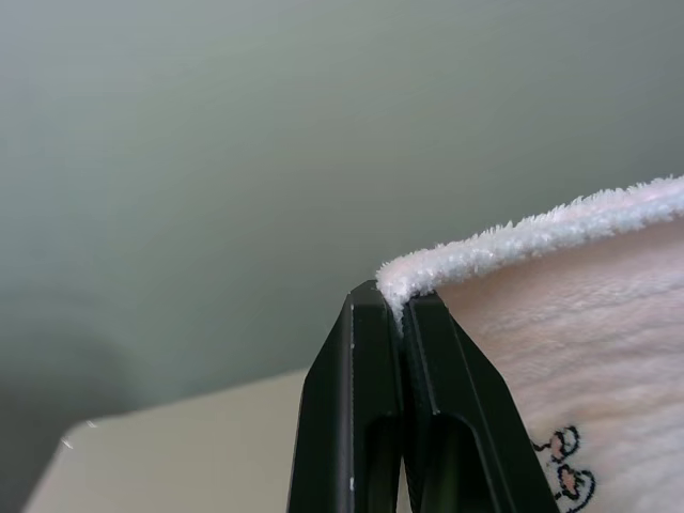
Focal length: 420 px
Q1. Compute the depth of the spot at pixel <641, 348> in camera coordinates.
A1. Approx. 4.5 inches.

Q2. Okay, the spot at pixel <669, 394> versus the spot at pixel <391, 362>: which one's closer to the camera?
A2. The spot at pixel <391, 362>.

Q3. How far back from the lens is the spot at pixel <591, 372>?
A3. Approx. 4.6 inches.

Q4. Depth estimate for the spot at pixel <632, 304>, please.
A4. Approx. 4.3 inches.

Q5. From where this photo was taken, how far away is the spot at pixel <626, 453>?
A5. Approx. 4.6 inches.

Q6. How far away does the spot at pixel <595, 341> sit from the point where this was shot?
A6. Approx. 4.5 inches.

